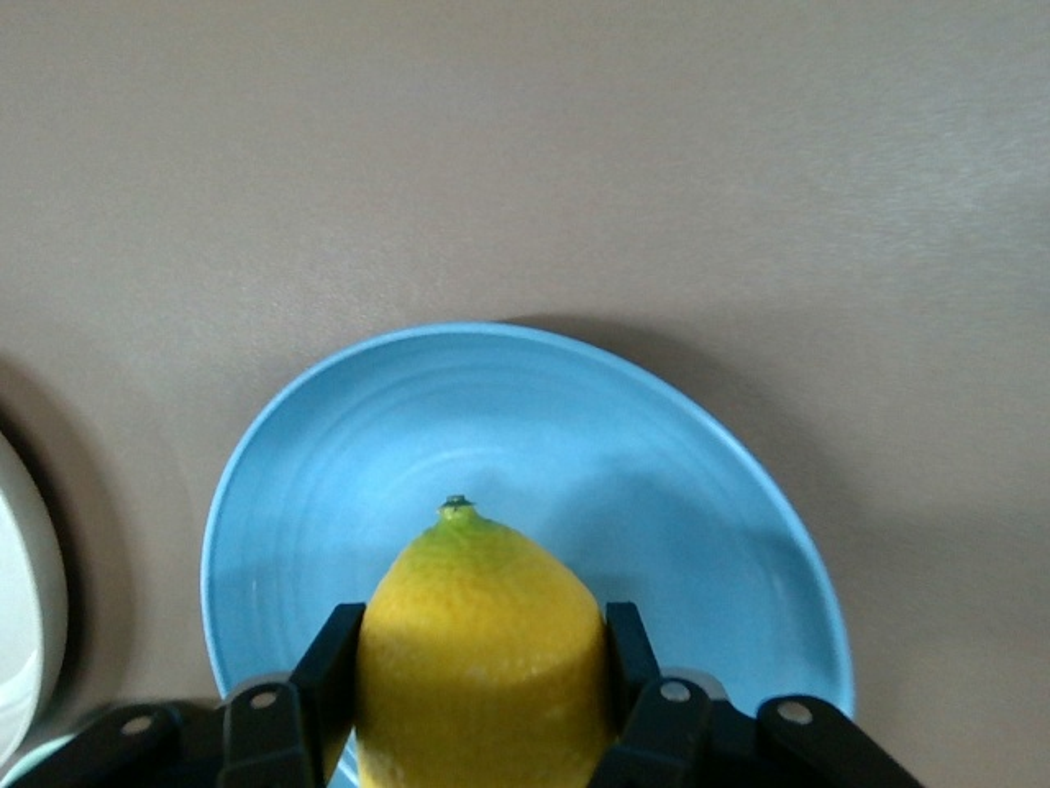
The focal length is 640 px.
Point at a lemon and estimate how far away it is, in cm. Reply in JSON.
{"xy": [483, 672], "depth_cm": 12.7}
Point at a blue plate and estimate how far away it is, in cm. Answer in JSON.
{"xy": [575, 447], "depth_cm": 18.5}
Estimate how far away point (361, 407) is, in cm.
20.1
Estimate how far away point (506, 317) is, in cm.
19.2
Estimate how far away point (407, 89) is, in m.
0.190
